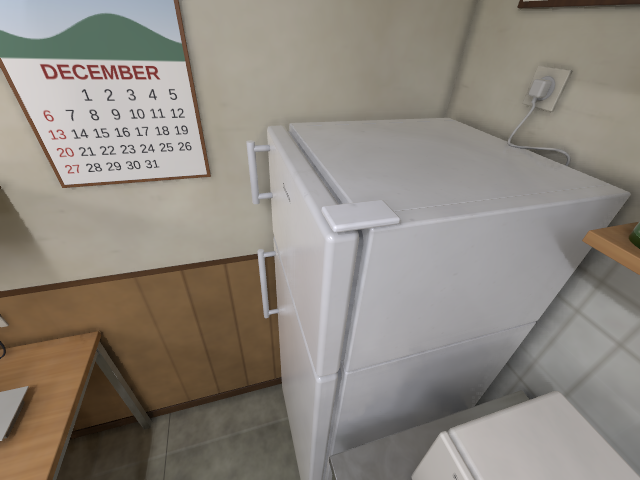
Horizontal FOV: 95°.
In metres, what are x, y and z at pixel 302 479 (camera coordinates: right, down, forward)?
(-0.072, 0.987, 1.217)

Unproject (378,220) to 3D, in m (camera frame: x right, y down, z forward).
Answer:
(0.081, -0.027, 0.409)

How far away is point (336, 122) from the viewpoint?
854 millimetres

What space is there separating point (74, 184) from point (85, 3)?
42.5 centimetres

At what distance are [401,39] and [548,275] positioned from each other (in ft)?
2.367

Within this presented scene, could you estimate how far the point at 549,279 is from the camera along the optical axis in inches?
25.63

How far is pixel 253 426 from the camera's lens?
151.3cm

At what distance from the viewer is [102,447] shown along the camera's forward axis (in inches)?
55.52

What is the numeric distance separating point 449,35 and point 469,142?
36.6 centimetres

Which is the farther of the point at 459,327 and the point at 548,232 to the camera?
the point at 459,327

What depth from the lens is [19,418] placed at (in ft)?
2.796

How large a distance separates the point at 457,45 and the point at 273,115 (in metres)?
0.593

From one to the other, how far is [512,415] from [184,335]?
3.855 ft

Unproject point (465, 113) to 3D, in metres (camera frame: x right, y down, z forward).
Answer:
(0.457, -0.398, 0.928)

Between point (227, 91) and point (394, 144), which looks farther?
point (227, 91)

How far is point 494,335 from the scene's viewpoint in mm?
739

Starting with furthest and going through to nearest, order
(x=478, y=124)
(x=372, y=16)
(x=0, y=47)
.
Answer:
(x=478, y=124) > (x=372, y=16) > (x=0, y=47)

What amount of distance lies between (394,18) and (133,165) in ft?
2.673

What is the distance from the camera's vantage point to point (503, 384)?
3.052 ft

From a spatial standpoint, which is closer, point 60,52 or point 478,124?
point 60,52

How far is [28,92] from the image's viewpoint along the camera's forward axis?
26.09 inches

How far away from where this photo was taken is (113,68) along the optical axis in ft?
2.235

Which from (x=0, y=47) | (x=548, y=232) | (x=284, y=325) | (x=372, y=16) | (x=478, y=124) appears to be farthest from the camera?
(x=284, y=325)
